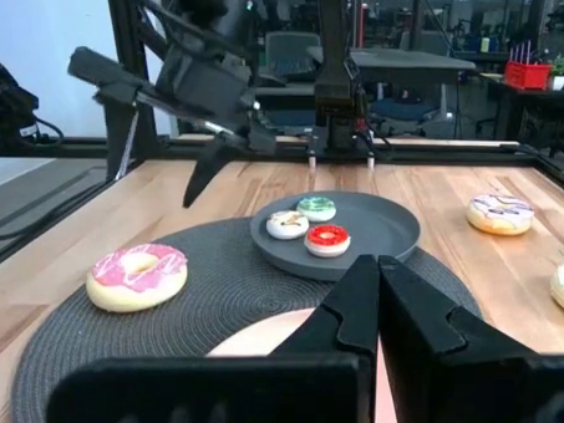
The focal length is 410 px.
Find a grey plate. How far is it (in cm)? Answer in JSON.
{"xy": [391, 230], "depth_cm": 49.3}
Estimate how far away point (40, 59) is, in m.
2.58
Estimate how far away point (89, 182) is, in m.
0.62
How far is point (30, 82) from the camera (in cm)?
254.2
